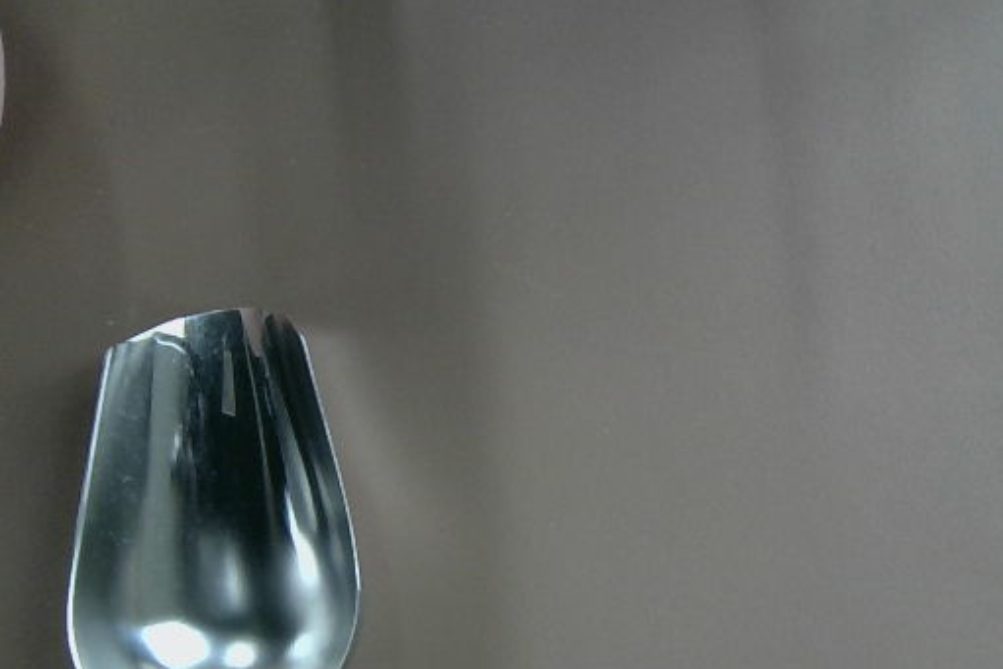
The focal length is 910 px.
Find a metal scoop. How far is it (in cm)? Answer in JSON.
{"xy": [212, 599], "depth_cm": 29.8}
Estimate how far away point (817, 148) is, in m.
0.32
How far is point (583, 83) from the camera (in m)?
0.32
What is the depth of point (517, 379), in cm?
32.6
